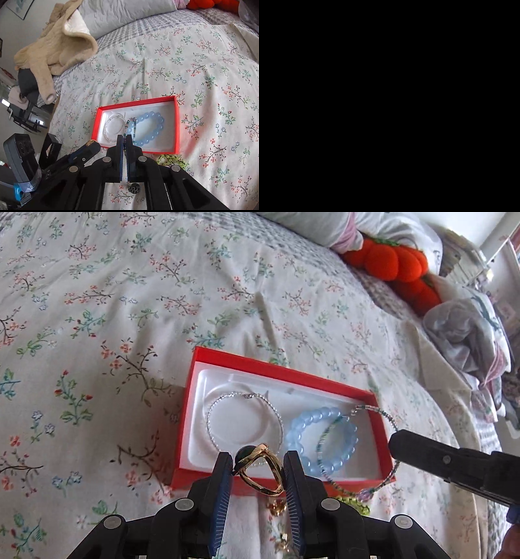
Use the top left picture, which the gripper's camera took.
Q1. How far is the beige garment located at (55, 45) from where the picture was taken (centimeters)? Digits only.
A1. 69.9

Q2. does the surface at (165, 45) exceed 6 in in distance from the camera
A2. yes

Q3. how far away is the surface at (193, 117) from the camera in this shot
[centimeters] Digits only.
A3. 19.0

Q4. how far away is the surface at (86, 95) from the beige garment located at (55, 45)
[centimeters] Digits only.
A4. 78.0

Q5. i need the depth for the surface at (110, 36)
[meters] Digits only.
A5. 0.545

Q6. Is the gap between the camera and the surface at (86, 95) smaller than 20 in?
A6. yes

